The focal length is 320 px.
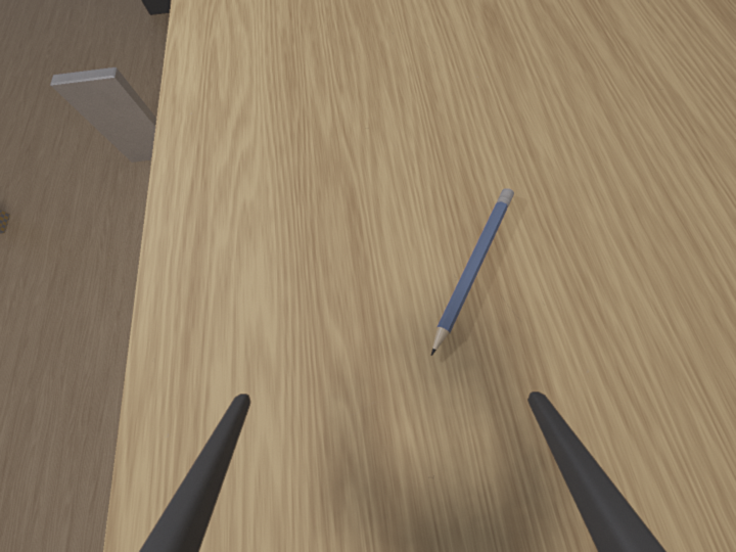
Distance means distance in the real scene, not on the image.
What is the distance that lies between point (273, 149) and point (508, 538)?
310mm

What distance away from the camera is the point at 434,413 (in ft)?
0.64

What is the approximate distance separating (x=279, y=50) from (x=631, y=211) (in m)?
0.34

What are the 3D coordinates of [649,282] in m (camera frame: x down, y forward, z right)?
(0.005, 0.220, 0.195)

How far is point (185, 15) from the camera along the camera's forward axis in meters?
0.34

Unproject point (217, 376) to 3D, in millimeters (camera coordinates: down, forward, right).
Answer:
(65, 205, -97)

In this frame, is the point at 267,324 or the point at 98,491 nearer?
the point at 267,324

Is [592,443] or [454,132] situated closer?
[592,443]

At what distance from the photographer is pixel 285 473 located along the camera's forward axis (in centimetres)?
18.5

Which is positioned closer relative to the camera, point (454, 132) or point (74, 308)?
point (454, 132)

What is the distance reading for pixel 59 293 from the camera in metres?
1.16

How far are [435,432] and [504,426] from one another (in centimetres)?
4.1

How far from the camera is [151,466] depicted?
188 mm

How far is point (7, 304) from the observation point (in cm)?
115.1

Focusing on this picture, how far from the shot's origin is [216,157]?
0.880 ft

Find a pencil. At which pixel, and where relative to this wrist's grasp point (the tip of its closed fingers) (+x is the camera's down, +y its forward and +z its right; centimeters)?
(472, 268), offset (-4.3, 11.8, 6.5)

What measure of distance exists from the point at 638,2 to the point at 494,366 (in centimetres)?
40.8

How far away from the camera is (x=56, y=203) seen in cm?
129.9
